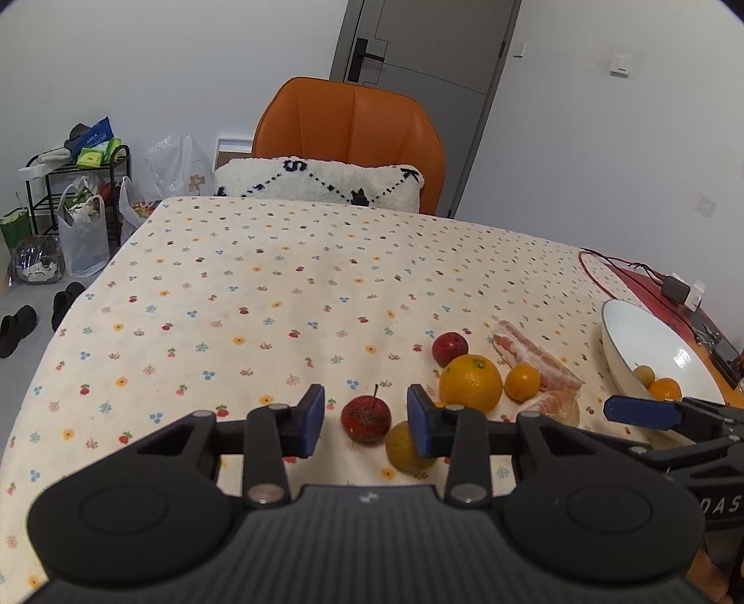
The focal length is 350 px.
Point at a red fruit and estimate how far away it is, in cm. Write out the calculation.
Pixel: (450, 344)
Endpoints: (433, 356), (463, 338)
Size in pixels = sqrt((463 - 433)**2 + (356 - 338)**2) = 35 px
Real size ~ 2.5 cm
Distance from the camera = focal length * real size / size in pixels = 350 * 2.5 / 35 = 25.0 cm
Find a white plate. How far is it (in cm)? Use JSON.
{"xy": [634, 338], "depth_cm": 31.9}
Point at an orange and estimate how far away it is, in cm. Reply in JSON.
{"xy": [471, 380], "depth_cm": 19.2}
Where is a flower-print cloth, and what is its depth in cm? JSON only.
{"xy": [228, 305], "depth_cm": 24.0}
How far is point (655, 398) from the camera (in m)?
0.20
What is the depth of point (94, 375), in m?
0.16
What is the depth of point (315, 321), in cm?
24.7
